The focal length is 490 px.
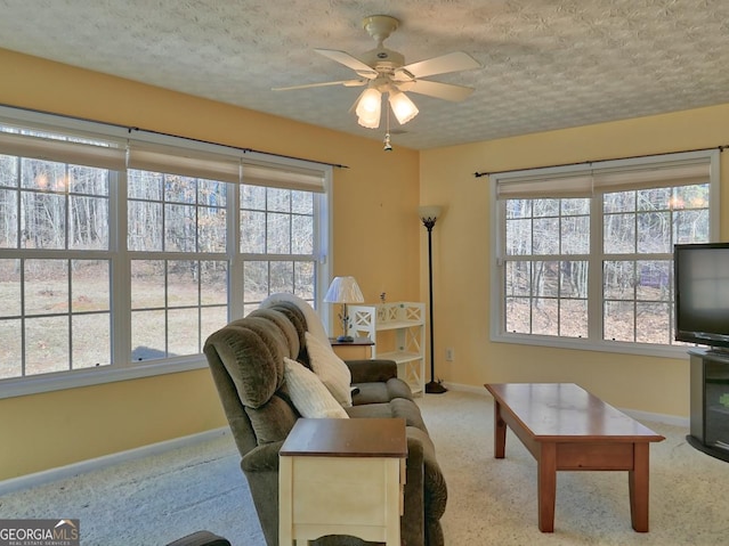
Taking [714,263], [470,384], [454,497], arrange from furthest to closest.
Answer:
1. [470,384]
2. [714,263]
3. [454,497]

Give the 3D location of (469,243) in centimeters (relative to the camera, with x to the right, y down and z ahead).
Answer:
(106, -30, 489)

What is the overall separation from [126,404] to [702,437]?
3.87m

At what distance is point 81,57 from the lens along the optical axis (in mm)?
2773

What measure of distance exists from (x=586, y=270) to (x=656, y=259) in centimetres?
54

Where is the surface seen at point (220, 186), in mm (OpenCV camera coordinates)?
(-1087, -656, 3672)

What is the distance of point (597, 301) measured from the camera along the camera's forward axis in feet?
13.9

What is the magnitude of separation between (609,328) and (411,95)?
8.52 ft

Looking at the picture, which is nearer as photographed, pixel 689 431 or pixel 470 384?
pixel 689 431

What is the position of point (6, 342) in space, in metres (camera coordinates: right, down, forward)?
(-2.02, 0.39, 2.74)

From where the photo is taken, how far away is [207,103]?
3520 millimetres

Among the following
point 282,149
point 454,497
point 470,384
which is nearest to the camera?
point 454,497

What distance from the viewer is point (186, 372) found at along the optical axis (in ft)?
11.3

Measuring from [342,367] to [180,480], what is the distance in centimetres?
115

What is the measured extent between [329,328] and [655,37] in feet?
10.3

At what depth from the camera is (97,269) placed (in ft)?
10.1

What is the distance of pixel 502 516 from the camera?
2.44 metres

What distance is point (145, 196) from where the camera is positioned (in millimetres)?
3277

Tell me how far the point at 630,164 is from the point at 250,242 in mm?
3161

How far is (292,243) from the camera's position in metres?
4.16

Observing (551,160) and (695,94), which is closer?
(695,94)

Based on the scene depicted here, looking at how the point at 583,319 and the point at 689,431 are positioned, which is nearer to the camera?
the point at 689,431

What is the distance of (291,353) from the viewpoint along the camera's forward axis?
97.8 inches
